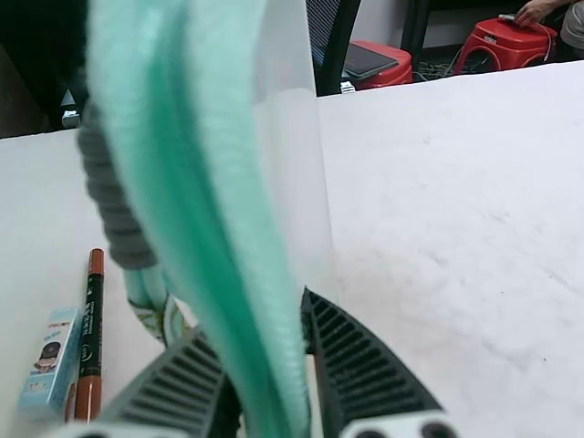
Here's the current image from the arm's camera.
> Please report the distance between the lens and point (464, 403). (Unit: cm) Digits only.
22
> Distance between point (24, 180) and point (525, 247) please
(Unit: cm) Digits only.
40
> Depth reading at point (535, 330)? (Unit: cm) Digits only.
25
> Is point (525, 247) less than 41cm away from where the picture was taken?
Yes.
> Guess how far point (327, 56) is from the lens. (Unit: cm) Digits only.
71
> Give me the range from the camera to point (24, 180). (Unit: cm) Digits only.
35
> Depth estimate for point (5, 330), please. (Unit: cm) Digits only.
25
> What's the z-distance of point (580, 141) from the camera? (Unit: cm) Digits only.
39
